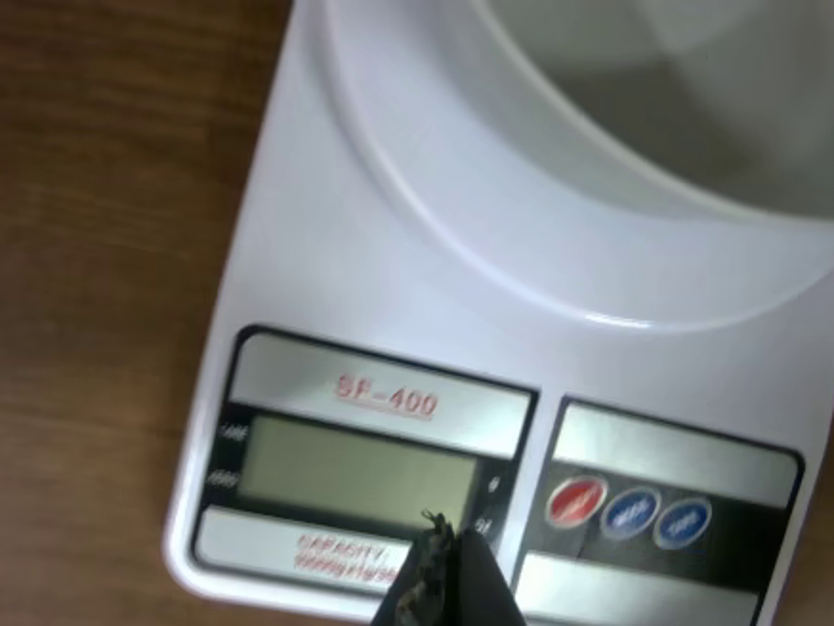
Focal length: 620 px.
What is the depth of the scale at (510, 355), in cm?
15.2
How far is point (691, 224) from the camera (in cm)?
13.1
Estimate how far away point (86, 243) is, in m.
0.146
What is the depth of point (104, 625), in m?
0.145
